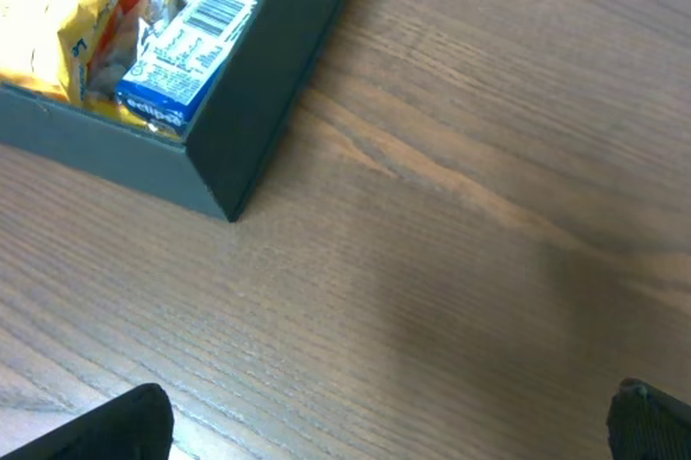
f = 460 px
Input: Bucketing x into two bins where bin 0 is the right half, which does the white barcode packet @ (164, 84) fall in, column 1 or column 0?
Output: Column 1
Input: In pixel coordinates, is x of the white barcode packet @ (164, 84) minus x of the yellow snack packet @ (31, 46) negative or positive?
Output: Positive
Input: Would shoving the yellow snack packet @ (31, 46) leftward bring it closer to the middle of the picture?
Output: No
